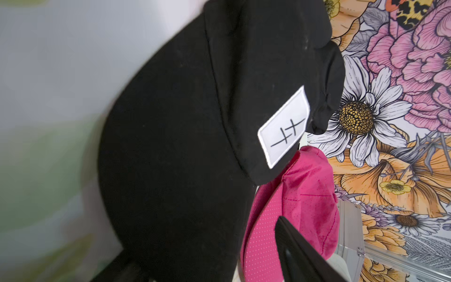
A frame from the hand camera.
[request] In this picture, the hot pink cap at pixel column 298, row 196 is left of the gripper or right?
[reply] Right, that's it.
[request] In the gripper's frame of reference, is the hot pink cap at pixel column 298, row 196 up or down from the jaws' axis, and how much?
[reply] You'd move 2.9 in down.
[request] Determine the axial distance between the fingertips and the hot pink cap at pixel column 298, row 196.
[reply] 3.6 in ahead.
